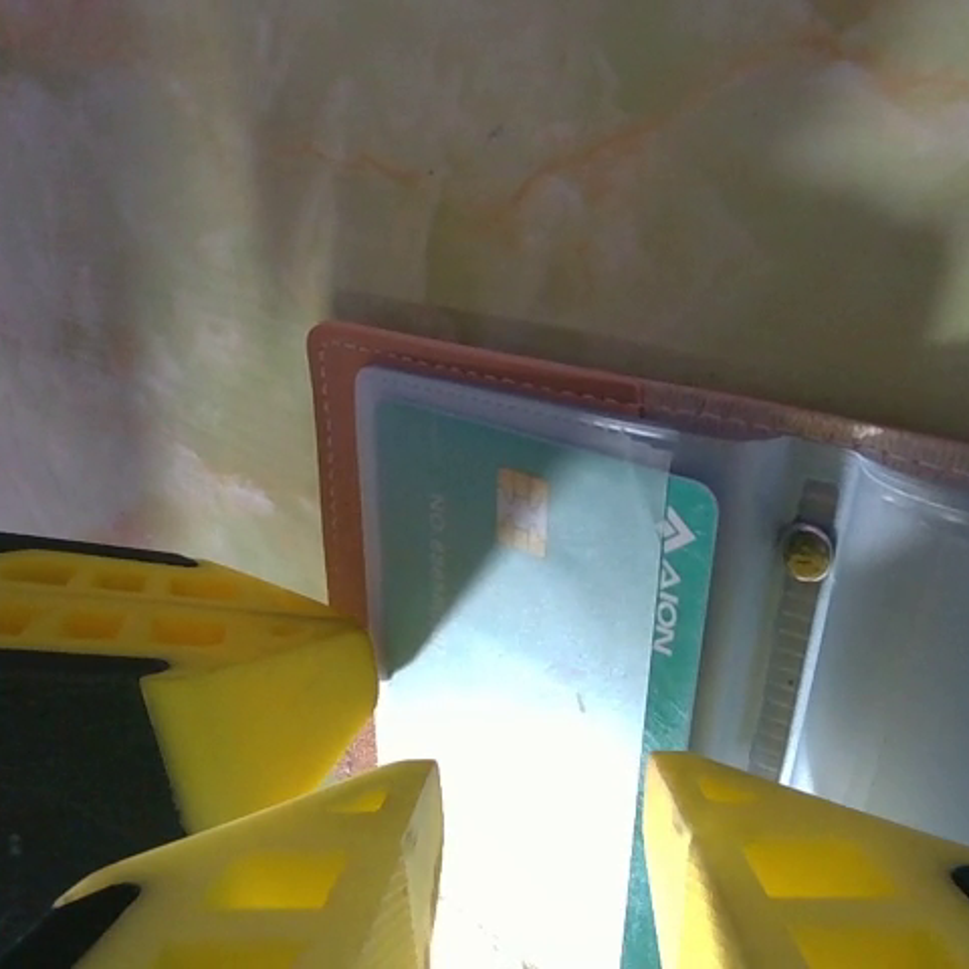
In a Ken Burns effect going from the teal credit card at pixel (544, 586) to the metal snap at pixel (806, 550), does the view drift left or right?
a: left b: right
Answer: b
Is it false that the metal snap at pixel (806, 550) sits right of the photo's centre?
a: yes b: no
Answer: b
